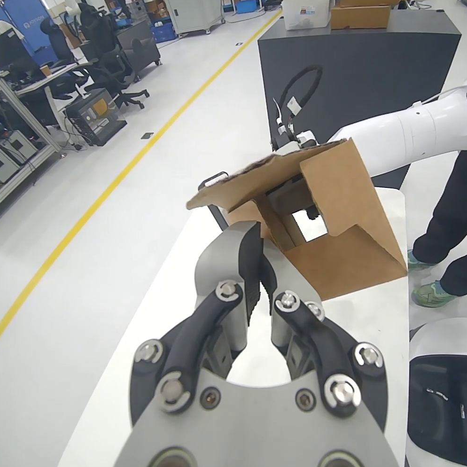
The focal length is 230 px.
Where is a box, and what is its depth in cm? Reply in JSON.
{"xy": [354, 17], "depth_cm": 77.1}
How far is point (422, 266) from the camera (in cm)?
111.9
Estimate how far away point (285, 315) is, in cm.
8.6
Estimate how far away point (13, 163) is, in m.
2.030
